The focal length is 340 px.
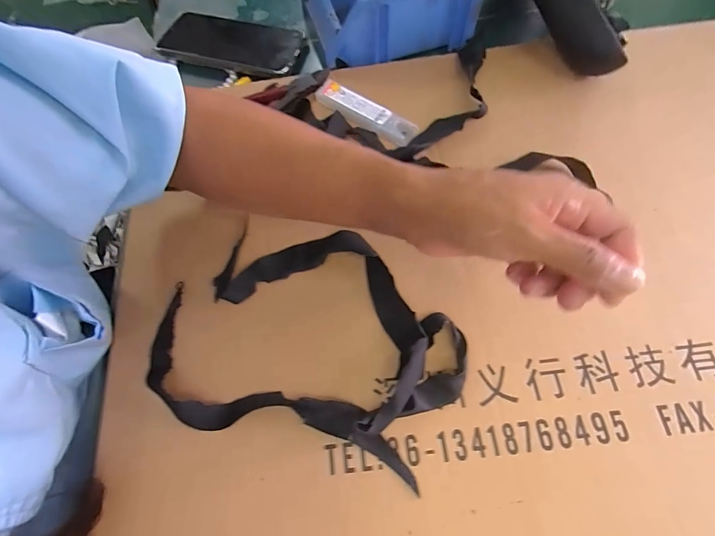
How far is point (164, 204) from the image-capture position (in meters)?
0.313

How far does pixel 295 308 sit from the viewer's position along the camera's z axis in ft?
0.917

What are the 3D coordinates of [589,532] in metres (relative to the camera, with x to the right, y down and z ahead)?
(0.147, 0.169, 0.213)

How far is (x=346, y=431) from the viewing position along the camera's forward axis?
23.8 centimetres

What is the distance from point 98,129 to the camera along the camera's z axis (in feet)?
0.598

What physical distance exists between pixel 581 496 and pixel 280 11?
575 mm

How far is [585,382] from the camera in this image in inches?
9.64

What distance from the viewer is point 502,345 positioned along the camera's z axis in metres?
0.255

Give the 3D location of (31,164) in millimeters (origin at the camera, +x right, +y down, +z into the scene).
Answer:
(-162, -51, 166)

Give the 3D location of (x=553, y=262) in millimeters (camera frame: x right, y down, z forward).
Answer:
(97, -2, 167)

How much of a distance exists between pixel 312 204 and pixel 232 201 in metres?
0.074

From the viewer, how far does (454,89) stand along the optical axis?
0.342 meters

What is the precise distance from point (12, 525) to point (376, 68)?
1.475ft

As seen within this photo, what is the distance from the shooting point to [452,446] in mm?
235

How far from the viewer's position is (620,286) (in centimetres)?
16.2

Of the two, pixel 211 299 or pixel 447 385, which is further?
pixel 211 299

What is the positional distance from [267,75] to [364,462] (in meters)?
0.386

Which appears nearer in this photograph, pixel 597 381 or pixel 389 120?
pixel 597 381

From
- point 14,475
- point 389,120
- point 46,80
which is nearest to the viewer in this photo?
point 46,80

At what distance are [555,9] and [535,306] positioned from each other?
329mm

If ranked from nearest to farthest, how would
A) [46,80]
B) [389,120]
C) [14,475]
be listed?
[46,80] → [14,475] → [389,120]

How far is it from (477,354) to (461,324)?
0.081 feet

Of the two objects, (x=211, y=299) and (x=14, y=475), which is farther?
(x=211, y=299)
